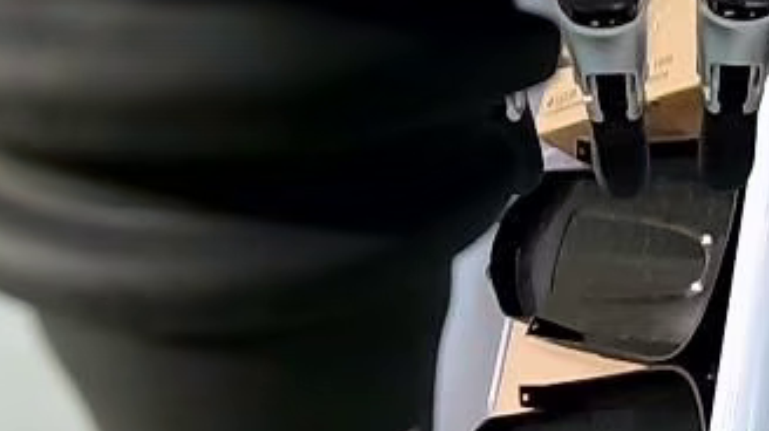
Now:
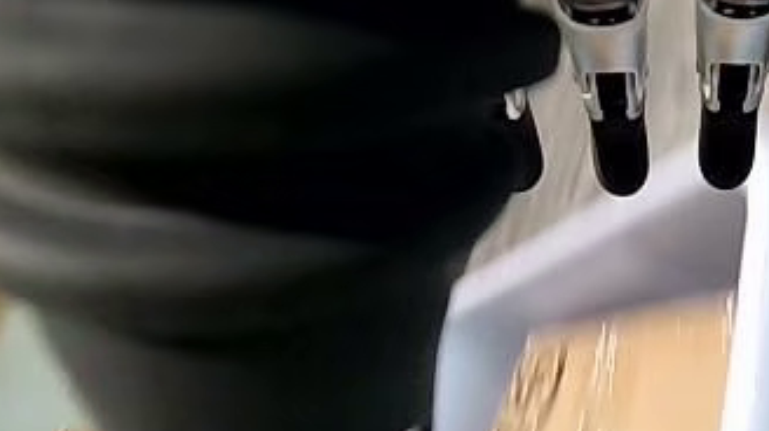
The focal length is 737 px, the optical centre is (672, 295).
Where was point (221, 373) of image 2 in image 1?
on the gripper
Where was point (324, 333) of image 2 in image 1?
on the gripper
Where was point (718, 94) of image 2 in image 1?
on the gripper
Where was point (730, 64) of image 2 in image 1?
on the gripper
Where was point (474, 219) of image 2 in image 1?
on the gripper
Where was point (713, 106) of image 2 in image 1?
on the gripper
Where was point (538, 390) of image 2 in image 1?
out of view
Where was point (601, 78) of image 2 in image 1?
on the gripper
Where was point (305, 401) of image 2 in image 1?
on the gripper
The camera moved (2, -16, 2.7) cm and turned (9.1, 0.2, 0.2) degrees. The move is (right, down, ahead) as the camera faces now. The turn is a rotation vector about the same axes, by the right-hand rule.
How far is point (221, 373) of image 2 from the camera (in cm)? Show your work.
Same point in image 1: it moves with the camera, so can't triangulate
Depth ≈ 6.2 cm
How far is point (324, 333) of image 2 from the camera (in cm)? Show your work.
Same point in image 1: it moves with the camera, so can't triangulate
Depth ≈ 6.3 cm
